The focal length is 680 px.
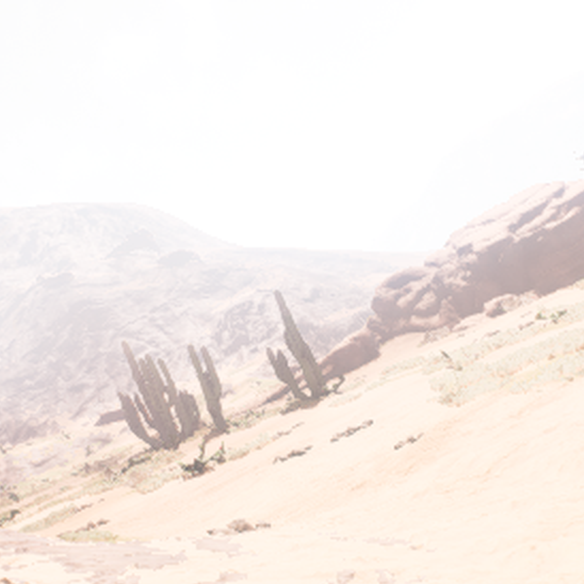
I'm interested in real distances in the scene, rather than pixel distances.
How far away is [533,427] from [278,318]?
59.9 metres

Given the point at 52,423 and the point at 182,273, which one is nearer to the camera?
the point at 52,423

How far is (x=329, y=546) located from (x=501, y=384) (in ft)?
20.3

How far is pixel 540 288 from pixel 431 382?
58.8ft

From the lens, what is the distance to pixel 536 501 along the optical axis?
13.3ft

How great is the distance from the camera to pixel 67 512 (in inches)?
692

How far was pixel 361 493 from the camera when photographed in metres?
6.30

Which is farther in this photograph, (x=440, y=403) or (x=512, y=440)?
(x=440, y=403)

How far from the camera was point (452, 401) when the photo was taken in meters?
9.54

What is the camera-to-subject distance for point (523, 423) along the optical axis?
260 inches

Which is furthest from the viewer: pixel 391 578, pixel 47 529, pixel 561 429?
pixel 47 529

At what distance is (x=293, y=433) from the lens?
47.0 ft

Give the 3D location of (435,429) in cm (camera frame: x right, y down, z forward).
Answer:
(175, 171, 809)

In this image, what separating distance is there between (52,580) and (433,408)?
25.8 feet

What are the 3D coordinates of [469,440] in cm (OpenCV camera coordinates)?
(182, 154, 678)

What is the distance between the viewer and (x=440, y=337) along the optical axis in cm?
2665

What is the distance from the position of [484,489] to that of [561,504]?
3.87 ft

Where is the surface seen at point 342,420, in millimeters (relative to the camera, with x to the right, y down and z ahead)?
(995, 2607, 13186)

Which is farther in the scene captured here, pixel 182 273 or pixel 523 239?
pixel 182 273

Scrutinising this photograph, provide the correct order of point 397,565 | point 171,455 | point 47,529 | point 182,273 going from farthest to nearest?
point 182,273, point 171,455, point 47,529, point 397,565

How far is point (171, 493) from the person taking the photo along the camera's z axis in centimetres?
1257

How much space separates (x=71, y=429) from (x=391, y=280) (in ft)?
113

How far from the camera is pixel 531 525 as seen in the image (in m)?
3.50
